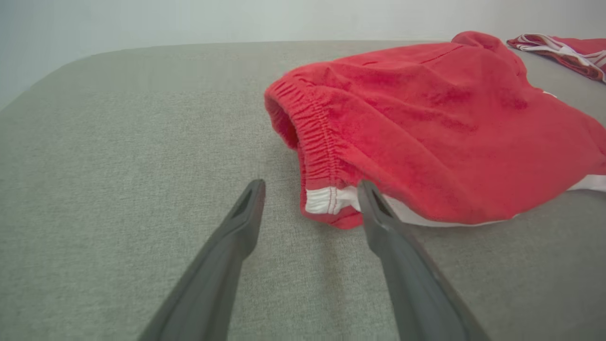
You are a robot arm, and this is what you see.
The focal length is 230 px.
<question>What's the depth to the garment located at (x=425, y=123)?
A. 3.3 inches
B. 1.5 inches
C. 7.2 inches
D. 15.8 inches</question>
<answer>C. 7.2 inches</answer>
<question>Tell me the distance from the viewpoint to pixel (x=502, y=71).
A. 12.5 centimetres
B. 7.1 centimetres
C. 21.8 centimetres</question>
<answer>C. 21.8 centimetres</answer>
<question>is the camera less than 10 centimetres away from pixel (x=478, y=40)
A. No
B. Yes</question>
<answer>A. No</answer>
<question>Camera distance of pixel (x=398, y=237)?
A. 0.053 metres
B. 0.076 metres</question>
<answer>B. 0.076 metres</answer>
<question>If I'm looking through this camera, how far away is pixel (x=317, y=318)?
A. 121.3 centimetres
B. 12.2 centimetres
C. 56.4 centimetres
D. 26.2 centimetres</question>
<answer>B. 12.2 centimetres</answer>
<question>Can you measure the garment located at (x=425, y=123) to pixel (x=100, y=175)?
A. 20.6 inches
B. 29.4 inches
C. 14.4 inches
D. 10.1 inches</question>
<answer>D. 10.1 inches</answer>
